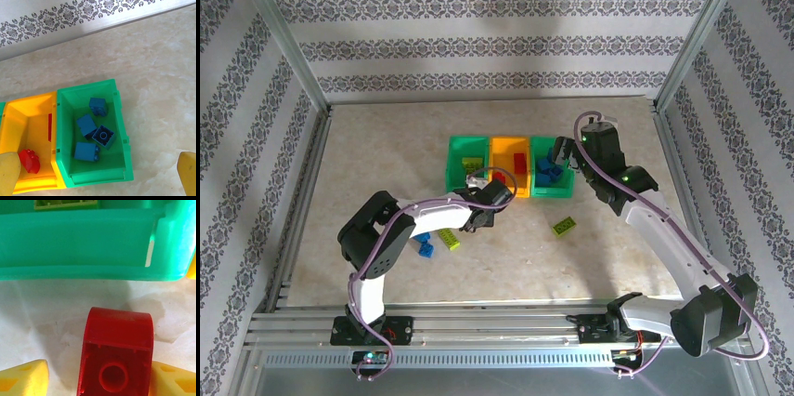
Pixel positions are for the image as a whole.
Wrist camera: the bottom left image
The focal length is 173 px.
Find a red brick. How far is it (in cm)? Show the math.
Location: (115, 361)
Endpoints: (81, 358), (151, 366)
Size in the image = √((151 - 81)² + (366 - 358)²) = 70 px
Actual size ≈ 3.1 cm
Distance = focal length · actual size / size in the image = 173 · 3.1 / 70 = 7.7 cm
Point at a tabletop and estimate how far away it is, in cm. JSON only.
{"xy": [1, 322], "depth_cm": 11.0}
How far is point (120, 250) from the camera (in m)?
0.066
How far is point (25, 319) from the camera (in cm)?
10.8
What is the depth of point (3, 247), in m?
0.070
